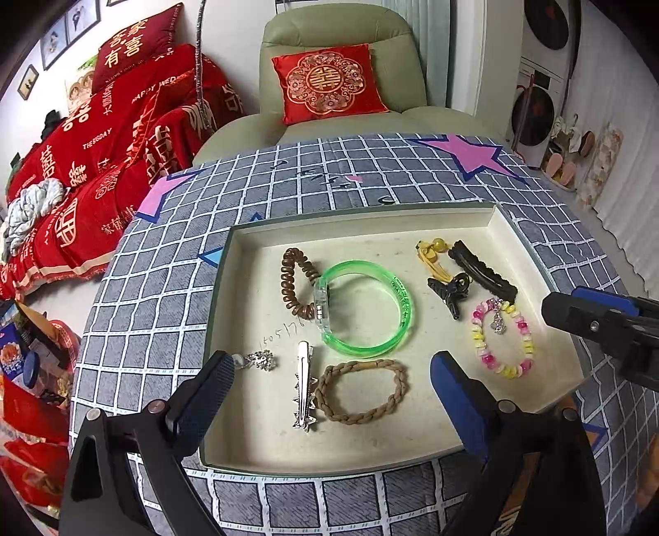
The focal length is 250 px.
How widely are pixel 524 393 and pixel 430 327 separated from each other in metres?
0.103

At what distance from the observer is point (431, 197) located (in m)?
0.294

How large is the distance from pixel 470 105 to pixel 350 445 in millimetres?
1343

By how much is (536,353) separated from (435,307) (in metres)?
0.107

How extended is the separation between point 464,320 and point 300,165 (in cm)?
31.6

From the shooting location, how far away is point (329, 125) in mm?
755

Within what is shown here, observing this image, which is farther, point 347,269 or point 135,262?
point 135,262

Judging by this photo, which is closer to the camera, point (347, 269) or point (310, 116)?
point (347, 269)

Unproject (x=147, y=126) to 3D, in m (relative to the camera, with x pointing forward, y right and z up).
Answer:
(0.640, -0.709, 0.597)

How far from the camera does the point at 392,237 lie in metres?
0.250

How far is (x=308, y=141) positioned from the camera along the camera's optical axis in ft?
1.394

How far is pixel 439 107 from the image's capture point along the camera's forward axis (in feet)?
2.517

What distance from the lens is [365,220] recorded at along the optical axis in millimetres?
241

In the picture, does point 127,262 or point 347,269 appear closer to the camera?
point 347,269

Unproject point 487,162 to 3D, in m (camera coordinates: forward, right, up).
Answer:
(0.372, 0.290, 0.224)

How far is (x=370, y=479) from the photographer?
12.7 centimetres

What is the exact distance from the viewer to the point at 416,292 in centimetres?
20.9

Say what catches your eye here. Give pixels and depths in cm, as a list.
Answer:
- tray (500, 216): 22.9 cm
